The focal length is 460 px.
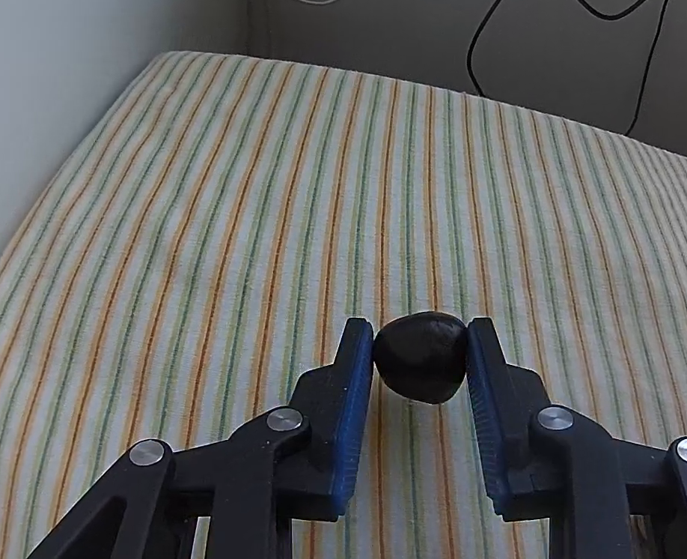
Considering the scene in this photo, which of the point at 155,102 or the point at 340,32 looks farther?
the point at 340,32

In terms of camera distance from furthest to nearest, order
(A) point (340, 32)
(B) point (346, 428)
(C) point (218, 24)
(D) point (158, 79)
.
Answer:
(A) point (340, 32) → (C) point (218, 24) → (D) point (158, 79) → (B) point (346, 428)

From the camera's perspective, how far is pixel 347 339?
0.113m

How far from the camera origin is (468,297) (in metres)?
0.153

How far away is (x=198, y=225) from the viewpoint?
0.525 ft

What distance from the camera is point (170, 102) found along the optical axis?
0.197 m

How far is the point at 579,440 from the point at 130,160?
0.184 meters

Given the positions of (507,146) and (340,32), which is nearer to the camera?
(507,146)

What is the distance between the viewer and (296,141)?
189mm

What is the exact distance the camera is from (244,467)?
7.4 centimetres

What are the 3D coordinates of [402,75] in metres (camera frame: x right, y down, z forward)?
(0.054, -0.200, 0.419)

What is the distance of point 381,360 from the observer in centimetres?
12.0

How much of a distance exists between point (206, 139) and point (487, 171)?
124 mm

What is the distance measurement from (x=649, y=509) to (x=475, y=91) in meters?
0.437

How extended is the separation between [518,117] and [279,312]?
0.161 m

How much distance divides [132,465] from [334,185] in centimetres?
13.1

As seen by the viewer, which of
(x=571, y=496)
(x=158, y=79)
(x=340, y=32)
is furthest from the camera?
(x=340, y=32)

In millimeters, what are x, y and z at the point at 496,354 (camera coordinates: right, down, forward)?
(34, 18, 101)

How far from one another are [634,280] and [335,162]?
134 mm

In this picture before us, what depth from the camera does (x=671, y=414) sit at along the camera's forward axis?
129 mm

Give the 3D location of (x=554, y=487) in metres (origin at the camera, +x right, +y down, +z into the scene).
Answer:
(0.034, 0.037, 0.067)

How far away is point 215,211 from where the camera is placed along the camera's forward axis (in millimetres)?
165

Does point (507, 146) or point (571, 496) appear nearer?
point (571, 496)
